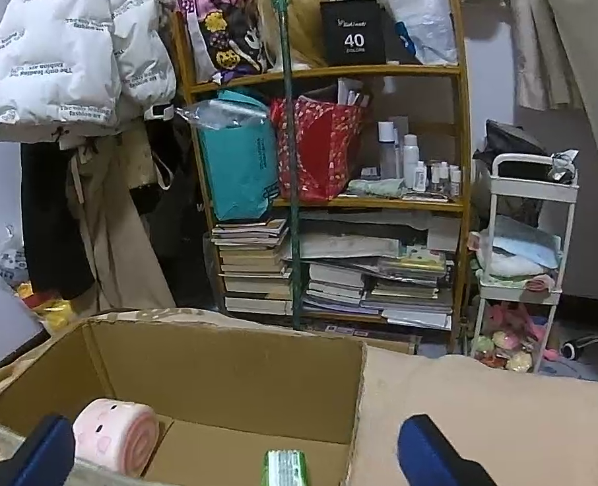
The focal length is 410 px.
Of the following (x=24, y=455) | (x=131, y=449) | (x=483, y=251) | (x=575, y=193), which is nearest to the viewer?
(x=24, y=455)

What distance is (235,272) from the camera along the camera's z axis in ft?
3.736

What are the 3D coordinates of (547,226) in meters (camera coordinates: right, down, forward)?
(0.689, -0.071, 0.977)

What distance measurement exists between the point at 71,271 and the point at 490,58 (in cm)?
134.3

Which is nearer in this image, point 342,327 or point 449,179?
point 449,179

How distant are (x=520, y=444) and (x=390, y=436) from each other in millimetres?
126

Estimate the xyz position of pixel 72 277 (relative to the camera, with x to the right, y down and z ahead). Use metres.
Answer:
(-0.628, 0.083, 1.012)

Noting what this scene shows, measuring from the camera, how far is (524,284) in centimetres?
78.3

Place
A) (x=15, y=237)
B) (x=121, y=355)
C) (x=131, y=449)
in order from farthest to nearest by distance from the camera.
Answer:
(x=15, y=237)
(x=121, y=355)
(x=131, y=449)

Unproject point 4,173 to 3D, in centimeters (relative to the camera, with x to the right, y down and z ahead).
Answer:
(-90.2, -25.5, 102.5)

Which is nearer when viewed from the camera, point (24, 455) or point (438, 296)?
point (24, 455)

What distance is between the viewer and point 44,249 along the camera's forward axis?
0.948 m

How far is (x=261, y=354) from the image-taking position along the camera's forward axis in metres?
0.298

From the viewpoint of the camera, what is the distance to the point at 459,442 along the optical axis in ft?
1.018

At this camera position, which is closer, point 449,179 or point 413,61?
point 413,61

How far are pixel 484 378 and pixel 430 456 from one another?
14.06 inches

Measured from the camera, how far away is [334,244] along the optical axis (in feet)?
3.571

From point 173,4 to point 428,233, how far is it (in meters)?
0.912

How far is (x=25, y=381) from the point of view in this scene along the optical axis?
245 mm

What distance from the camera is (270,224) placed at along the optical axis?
42.15 inches

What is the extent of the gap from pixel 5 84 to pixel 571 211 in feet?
3.872

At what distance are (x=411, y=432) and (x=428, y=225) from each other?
3.308 feet

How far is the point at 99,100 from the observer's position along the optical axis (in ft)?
2.479
